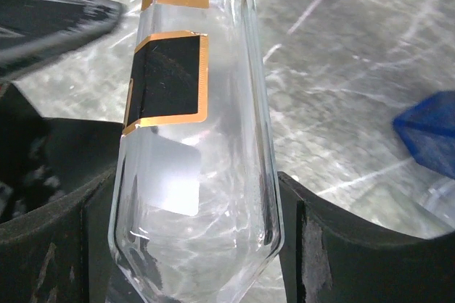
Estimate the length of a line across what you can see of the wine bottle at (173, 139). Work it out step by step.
True size: about 6.3 cm
Endpoints: (120, 139), (271, 139)
Apparent size = 271 - 120 = 151 px
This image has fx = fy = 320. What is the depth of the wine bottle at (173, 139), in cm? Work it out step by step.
Depth = focal length * true size / apparent size = 320 * 6.3 / 151 = 13.4 cm
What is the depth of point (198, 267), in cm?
11.1
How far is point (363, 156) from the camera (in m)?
0.342
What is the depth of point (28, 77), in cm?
38.8
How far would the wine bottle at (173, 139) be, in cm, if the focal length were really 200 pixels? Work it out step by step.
Depth = focal length * true size / apparent size = 200 * 6.3 / 151 = 8.3 cm
